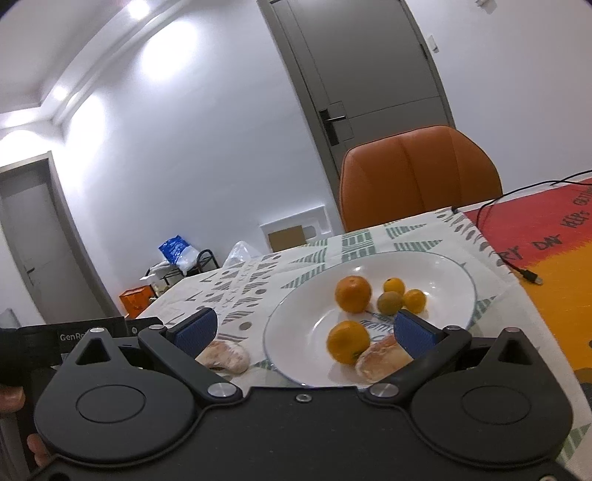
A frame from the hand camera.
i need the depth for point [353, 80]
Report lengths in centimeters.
Around 145.3 cm.
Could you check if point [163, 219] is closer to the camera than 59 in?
No.
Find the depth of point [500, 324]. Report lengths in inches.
Around 7.6 in.
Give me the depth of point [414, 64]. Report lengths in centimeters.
Around 133.9 cm.
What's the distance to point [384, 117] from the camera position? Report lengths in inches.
Around 59.3 in.
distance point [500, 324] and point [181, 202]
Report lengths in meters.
Around 2.123 m.
